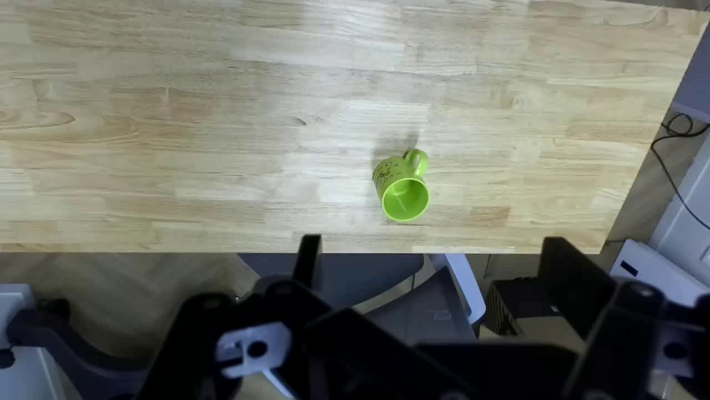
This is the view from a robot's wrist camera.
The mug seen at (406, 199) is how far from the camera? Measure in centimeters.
I'd say 76.7cm.

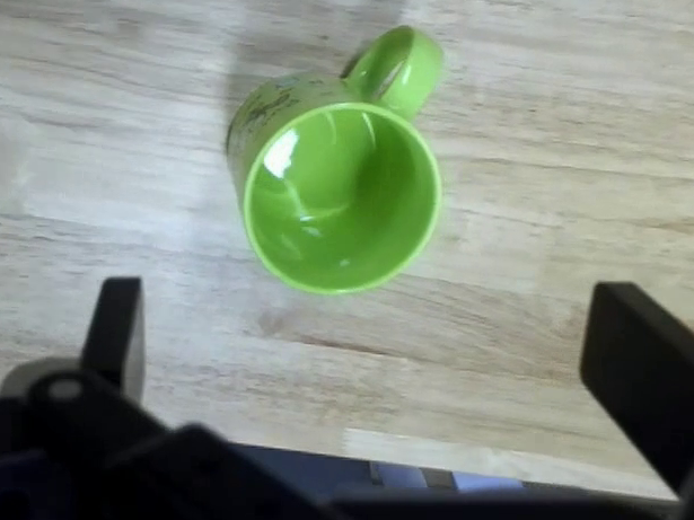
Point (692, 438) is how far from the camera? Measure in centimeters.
I'd say 13.9cm.

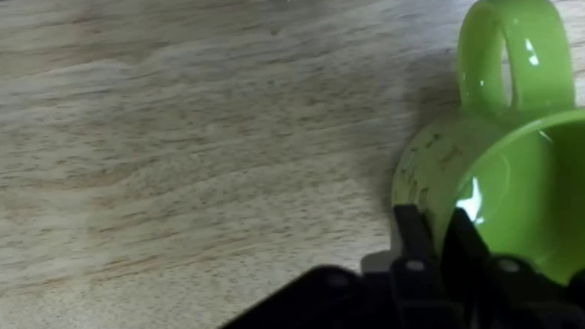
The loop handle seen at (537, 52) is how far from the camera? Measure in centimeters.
I'd say 15.8cm.

